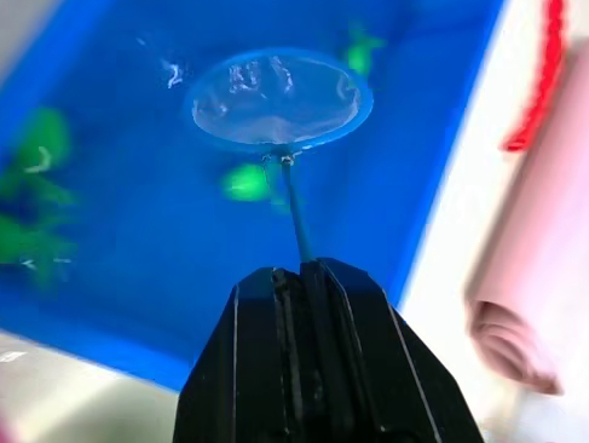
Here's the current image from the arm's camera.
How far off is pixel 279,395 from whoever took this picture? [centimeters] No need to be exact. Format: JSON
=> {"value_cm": 6}
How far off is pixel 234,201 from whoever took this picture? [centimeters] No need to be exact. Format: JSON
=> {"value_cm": 22}
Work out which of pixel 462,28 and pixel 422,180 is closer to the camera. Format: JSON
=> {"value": "pixel 422,180"}
